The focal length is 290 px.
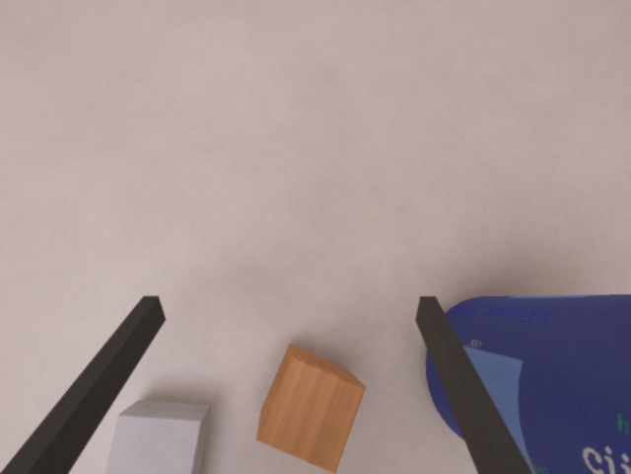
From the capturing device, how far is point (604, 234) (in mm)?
182

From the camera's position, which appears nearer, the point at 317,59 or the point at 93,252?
the point at 93,252

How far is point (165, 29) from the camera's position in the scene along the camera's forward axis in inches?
6.84

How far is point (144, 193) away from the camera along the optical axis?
0.153m

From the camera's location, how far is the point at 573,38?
0.699ft

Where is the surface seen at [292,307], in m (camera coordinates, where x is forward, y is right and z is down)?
(0.150, -0.012, 0.036)

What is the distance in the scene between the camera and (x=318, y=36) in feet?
0.611

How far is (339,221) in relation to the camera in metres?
0.163

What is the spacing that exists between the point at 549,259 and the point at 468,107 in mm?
106

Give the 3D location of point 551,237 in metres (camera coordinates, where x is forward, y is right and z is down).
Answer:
(0.177, 0.142, 0.000)

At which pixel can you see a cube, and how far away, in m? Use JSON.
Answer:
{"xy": [310, 409], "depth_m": 0.112}

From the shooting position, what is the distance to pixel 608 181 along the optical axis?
7.51 inches

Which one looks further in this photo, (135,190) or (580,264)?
(580,264)

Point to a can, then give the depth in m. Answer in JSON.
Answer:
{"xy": [551, 376], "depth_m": 0.083}

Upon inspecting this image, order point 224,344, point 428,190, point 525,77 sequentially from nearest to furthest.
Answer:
point 224,344
point 428,190
point 525,77

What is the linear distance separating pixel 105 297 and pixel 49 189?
0.063m

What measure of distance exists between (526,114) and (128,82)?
0.246 metres

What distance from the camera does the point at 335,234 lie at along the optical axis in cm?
16.1

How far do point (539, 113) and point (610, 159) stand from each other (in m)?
0.056
